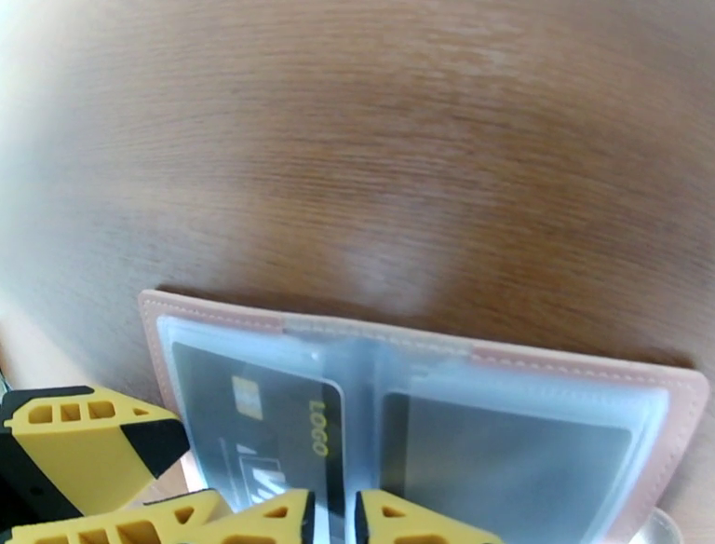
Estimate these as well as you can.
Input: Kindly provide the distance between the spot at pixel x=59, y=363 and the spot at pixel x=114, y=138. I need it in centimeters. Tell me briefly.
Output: Around 14.7cm.
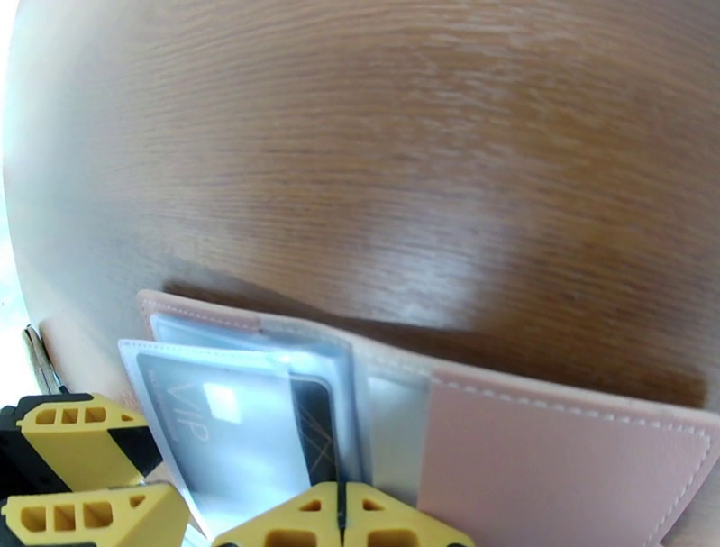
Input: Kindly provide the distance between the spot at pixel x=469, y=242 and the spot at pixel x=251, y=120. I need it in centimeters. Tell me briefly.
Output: Around 5.0cm.
